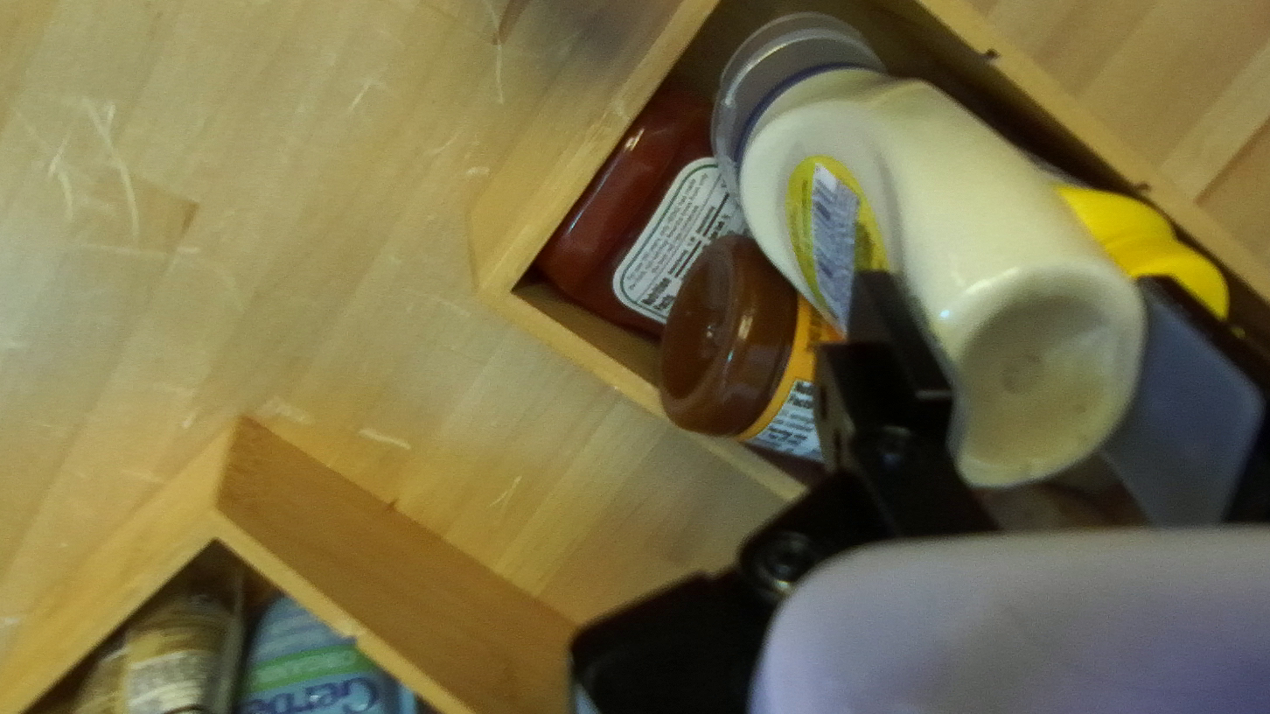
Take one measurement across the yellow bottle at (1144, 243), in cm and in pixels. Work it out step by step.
Physical size ≈ 4.5 cm
Opposite edges: (1085, 188), (1224, 319)
Apparent size = √((1224 - 1085)² + (319 - 188)²) = 191 px
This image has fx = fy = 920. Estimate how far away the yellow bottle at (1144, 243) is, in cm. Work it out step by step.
Depth = focal length · physical size / apparent size = 920 · 4.5 / 191 = 21.7 cm
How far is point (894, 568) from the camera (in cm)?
9.1
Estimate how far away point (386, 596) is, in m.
0.33
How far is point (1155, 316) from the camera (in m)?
0.15
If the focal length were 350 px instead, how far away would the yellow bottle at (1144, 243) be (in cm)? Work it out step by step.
Depth = focal length · physical size / apparent size = 350 · 4.5 / 191 = 8.2 cm
